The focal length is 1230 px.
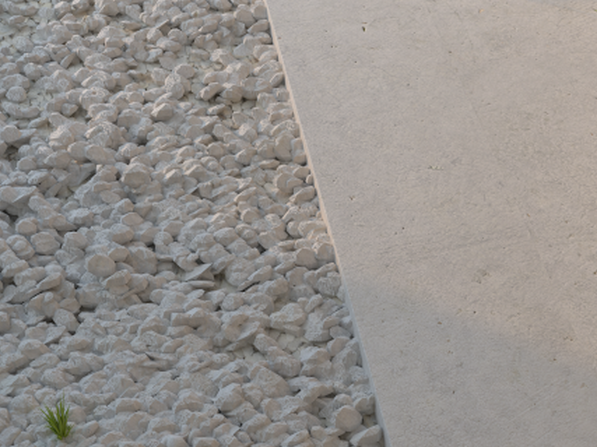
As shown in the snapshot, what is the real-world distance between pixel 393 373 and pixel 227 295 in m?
0.37

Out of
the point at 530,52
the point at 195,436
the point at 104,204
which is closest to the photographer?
the point at 195,436

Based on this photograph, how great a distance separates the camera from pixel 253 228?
2.52 meters

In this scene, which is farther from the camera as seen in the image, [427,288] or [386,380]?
[427,288]

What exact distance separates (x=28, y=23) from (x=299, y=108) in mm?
791

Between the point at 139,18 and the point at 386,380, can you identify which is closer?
the point at 386,380

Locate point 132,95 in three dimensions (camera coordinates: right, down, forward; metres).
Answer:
(-0.38, -0.29, 2.84)

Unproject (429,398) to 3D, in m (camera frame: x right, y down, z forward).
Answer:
(0.23, 0.31, 2.15)

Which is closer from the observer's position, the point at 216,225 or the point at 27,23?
the point at 216,225

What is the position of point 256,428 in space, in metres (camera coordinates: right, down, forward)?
(-0.07, 0.35, 2.12)

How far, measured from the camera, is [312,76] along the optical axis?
2894mm

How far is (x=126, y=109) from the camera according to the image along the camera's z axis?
2.81 metres

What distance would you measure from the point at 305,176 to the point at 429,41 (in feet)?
1.92

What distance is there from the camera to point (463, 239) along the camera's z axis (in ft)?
8.12

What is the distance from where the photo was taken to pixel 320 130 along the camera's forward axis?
2.73 meters

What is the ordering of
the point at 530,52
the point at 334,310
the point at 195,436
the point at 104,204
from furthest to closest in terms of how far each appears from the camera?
the point at 530,52
the point at 104,204
the point at 334,310
the point at 195,436

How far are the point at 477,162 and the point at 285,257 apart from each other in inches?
19.8

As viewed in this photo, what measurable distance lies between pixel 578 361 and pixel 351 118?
2.71ft

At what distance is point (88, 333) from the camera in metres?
2.28

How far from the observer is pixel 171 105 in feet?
9.27

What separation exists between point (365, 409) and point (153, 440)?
38 cm

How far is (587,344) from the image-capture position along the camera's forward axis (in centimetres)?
227

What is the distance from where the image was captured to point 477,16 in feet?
10.2
